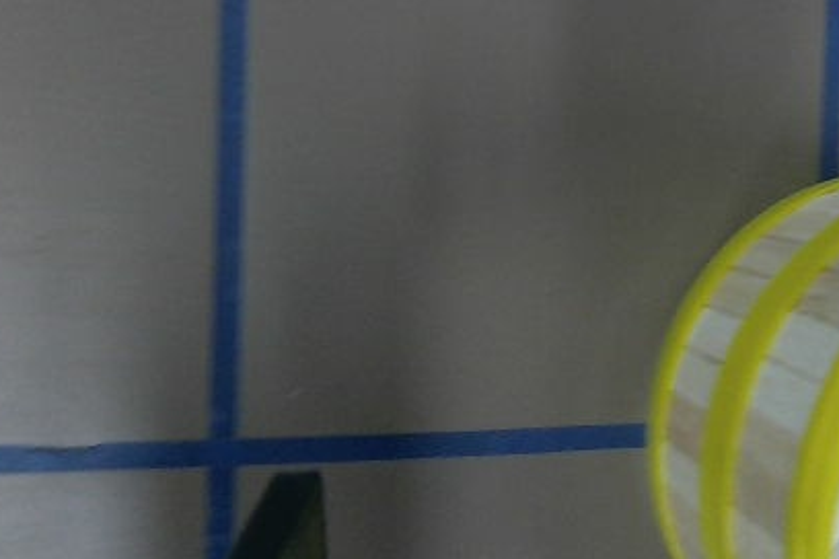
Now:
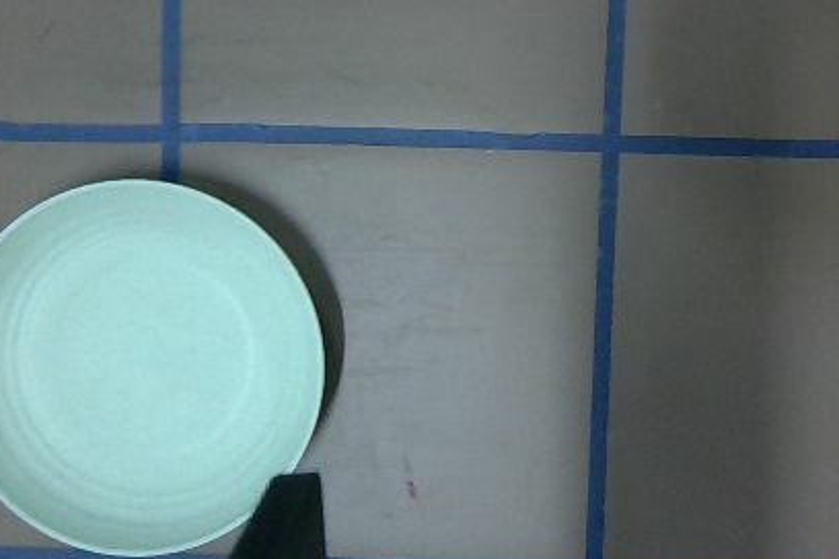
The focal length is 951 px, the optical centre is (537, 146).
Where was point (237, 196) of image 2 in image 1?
out of view
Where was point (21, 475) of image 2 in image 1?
out of view
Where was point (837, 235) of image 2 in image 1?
[553, 557]
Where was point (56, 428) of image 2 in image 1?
out of view
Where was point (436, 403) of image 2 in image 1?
out of view
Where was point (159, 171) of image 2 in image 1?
out of view
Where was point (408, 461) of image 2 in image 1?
out of view
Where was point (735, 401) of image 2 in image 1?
out of view
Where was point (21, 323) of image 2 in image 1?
out of view
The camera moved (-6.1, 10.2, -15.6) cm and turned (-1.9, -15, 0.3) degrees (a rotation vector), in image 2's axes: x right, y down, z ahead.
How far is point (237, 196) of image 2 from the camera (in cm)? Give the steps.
In image 1: out of view, so can't triangulate
Depth ≈ 52.4 cm
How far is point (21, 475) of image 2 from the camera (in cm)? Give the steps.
In image 1: out of view, so can't triangulate
Depth ≈ 51.1 cm
